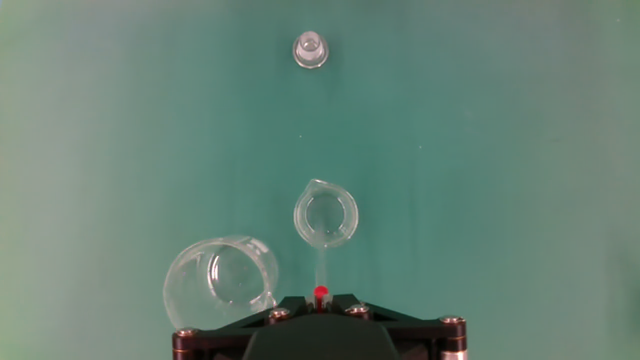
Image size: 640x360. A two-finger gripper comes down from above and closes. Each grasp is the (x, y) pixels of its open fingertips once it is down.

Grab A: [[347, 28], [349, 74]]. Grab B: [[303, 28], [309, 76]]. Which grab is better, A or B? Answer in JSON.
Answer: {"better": "B", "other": "misses"}

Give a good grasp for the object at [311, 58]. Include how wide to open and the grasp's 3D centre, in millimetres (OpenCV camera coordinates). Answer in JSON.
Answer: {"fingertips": [[310, 28], [310, 74]], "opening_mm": 49, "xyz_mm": [-15, -145, 485]}

